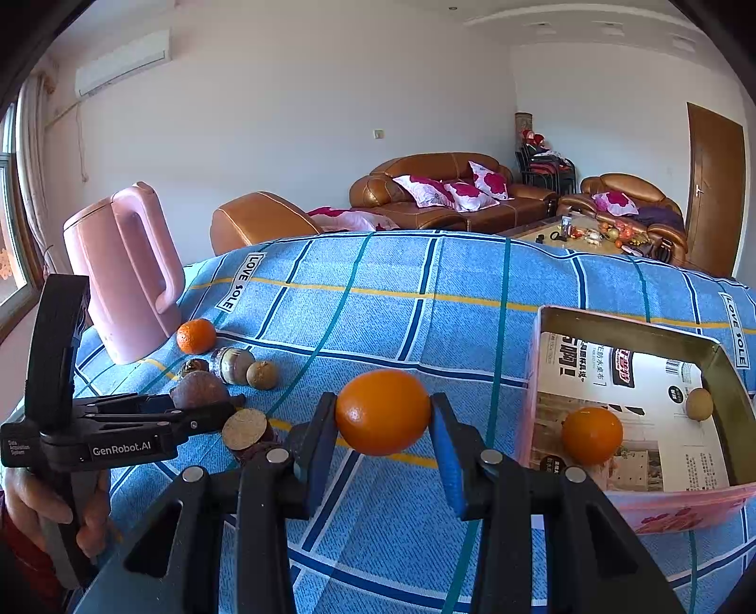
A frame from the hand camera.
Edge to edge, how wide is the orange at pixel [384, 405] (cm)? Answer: 3.6
